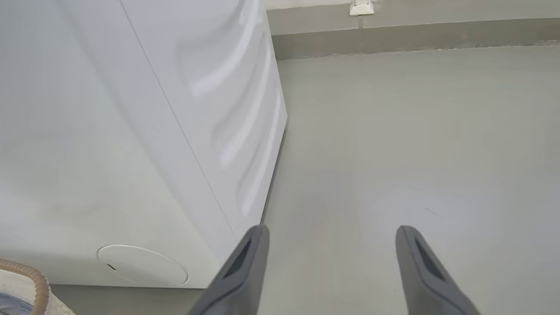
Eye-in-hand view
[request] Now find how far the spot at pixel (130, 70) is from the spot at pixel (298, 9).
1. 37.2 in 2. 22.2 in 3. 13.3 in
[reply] 1
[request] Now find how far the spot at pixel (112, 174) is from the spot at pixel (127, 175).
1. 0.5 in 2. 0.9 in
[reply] 1
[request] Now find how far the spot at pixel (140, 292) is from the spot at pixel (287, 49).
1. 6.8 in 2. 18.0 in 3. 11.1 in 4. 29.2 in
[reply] 4
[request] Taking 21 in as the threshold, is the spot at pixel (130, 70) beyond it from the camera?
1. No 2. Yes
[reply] 1
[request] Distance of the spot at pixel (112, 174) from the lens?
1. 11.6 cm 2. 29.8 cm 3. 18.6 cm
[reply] 2
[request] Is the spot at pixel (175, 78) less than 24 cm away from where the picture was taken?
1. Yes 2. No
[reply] 2
